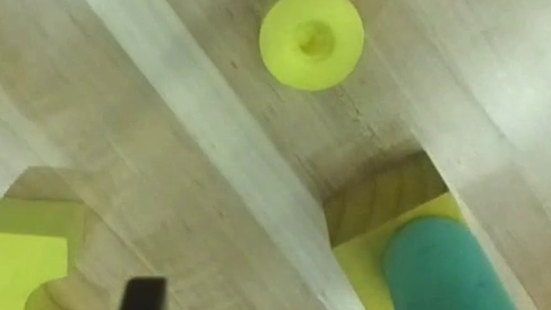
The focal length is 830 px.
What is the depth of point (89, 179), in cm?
36.3
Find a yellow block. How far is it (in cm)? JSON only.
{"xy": [403, 196], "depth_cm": 32.6}
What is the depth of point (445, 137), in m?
0.352
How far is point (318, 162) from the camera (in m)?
0.358
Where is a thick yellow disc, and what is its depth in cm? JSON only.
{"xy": [312, 29], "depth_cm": 30.5}
